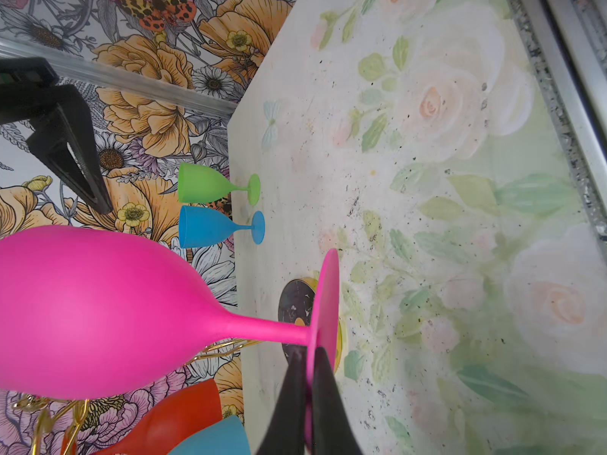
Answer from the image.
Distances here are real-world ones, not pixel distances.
Going straight from the spot at pixel (422, 55) to the spot at pixel (12, 62) covers 0.341 metres.
Between the spot at pixel (240, 145) and the spot at pixel (520, 185), the distance is 0.660 metres.
Comparing the spot at pixel (372, 239) and the spot at pixel (520, 185), the more distant object is the spot at pixel (372, 239).
Of the spot at pixel (240, 145) and the spot at pixel (12, 62), the more remote from the camera is the spot at pixel (240, 145).
Seen from the camera, the spot at pixel (422, 55) lies at a depth of 0.272 metres.
